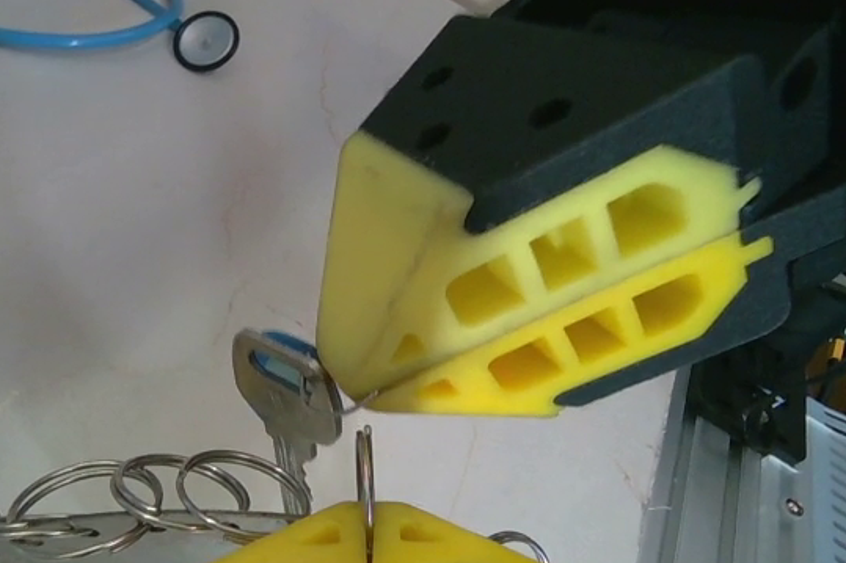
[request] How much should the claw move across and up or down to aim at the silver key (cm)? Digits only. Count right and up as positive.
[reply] -1.5, 1.0
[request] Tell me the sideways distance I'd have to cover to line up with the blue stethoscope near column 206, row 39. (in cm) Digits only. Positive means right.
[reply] -11.0
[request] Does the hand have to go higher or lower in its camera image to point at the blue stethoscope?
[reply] up
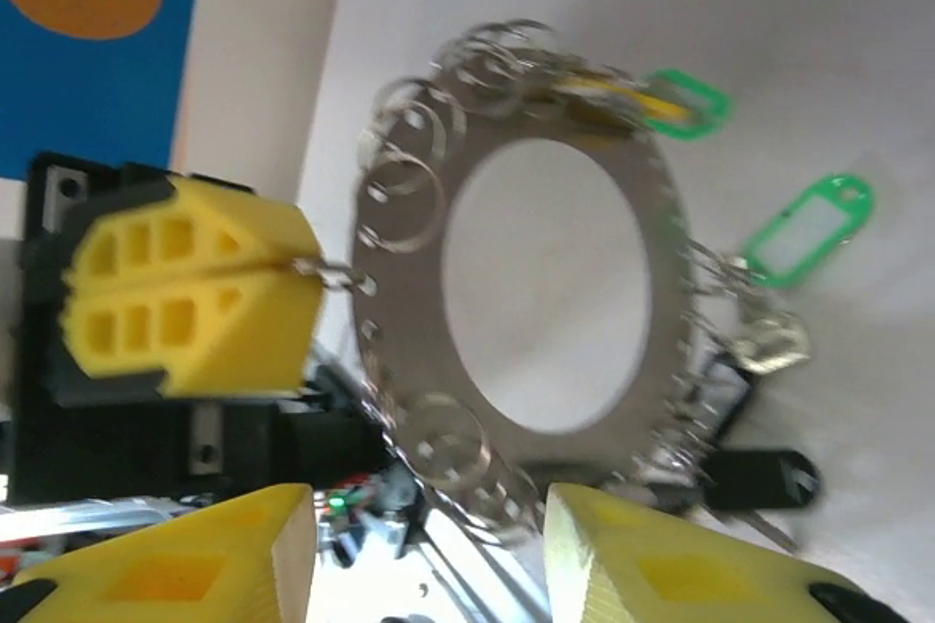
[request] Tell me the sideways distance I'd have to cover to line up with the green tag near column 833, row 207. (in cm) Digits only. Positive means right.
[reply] 14.5
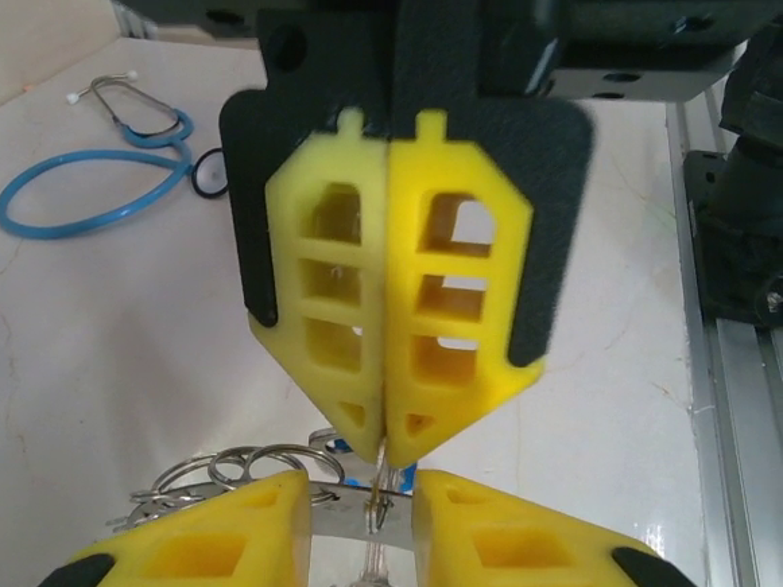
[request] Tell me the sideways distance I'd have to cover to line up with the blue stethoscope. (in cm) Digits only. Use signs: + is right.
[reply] -13.1
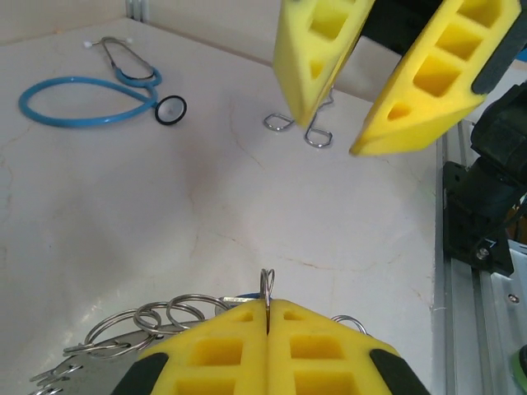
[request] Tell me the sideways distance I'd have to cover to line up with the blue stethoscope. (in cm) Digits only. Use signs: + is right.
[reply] -13.5
